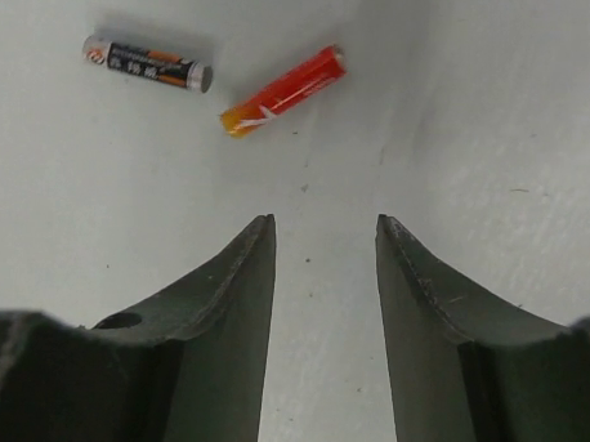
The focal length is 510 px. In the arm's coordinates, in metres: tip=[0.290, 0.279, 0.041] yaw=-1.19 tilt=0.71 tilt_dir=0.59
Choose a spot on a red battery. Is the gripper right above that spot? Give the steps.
Red battery: pixel (285, 90)
Spot straight below the gripper: (338, 204)
Offset right in the image ~ -0.016 m
Offset up in the image ~ 0.039 m
Image right, in the arm's axes = (cos(yaw), sin(yaw)) = (cos(-1.19), sin(-1.19)) = (0.372, -0.928)
Image up, in the arm's axes = (-sin(yaw), cos(yaw)) = (0.928, 0.372)
Move = offset right * image right + offset up * image up = -0.016 * (0.372, -0.928) + 0.039 * (0.928, 0.372) = (0.030, 0.029) m
Goal = tip + move = (0.290, 0.279) + (0.030, 0.029) = (0.320, 0.308) m
Length of the move = sqrt(0.030**2 + 0.029**2) = 0.042 m
Lined up (within 0.02 m)? 0.042 >= 0.02, so no
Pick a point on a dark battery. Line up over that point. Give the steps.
Dark battery: pixel (148, 63)
Spot straight below the gripper: (338, 204)
Offset right in the image ~ -0.060 m
Offset up in the image ~ 0.048 m
Image right, in the arm's axes = (cos(yaw), sin(yaw)) = (cos(-1.19), sin(-1.19)) = (0.372, -0.928)
Image up, in the arm's axes = (-sin(yaw), cos(yaw)) = (0.928, 0.372)
Move = offset right * image right + offset up * image up = -0.060 * (0.372, -0.928) + 0.048 * (0.928, 0.372) = (0.022, 0.074) m
Goal = tip + move = (0.290, 0.279) + (0.022, 0.074) = (0.312, 0.353) m
Length of the move = sqrt(0.022**2 + 0.074**2) = 0.077 m
Lined up before the move (within 0.02 m)? 0.077 >= 0.02, so no
